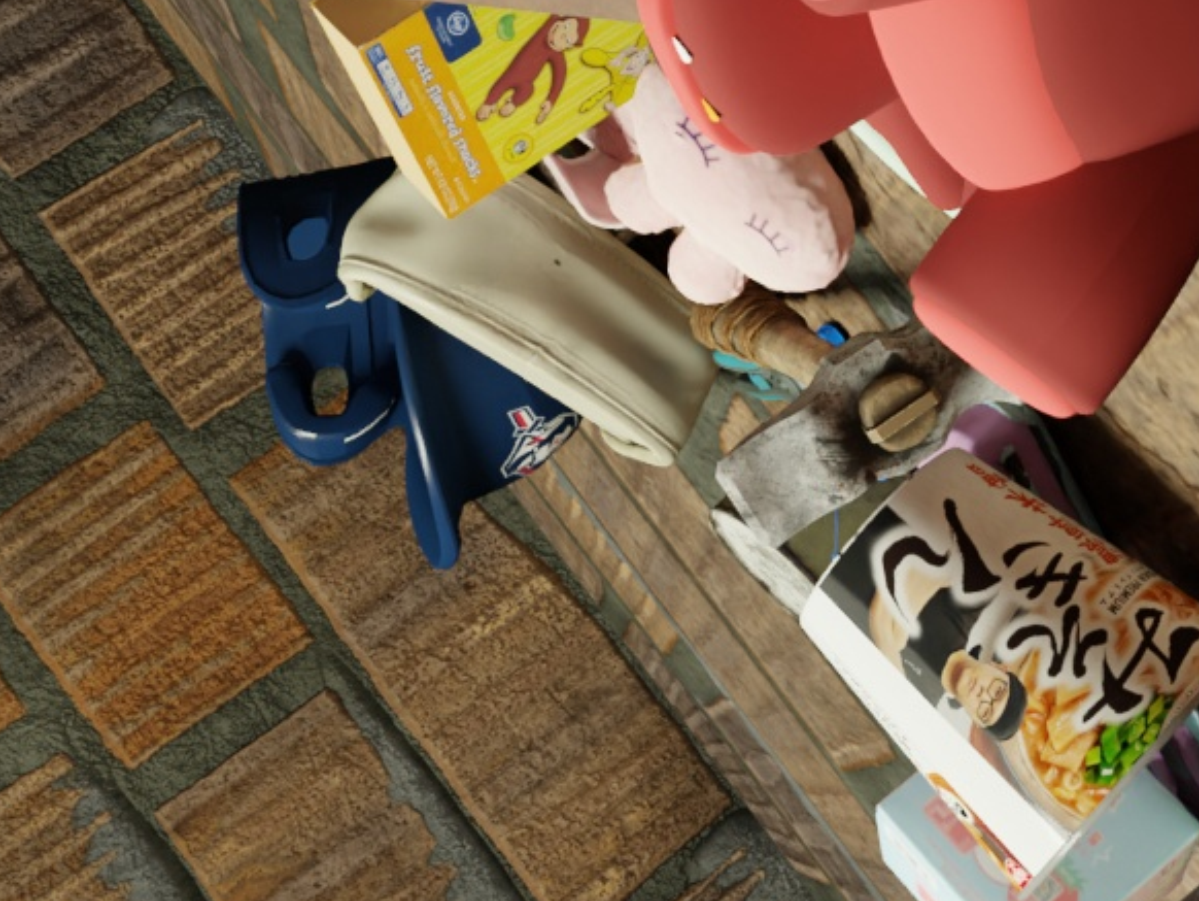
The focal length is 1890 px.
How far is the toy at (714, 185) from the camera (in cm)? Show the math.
Edge pixels: (614, 116), (854, 238)
Physical size ≈ 10.5 cm
Size in the image = √((854 − 614)² + (238 − 116)²) = 269 px
Distance = focal length × physical size ÷ size in the image = 1890 × 10.5 ÷ 269 = 73.8 cm
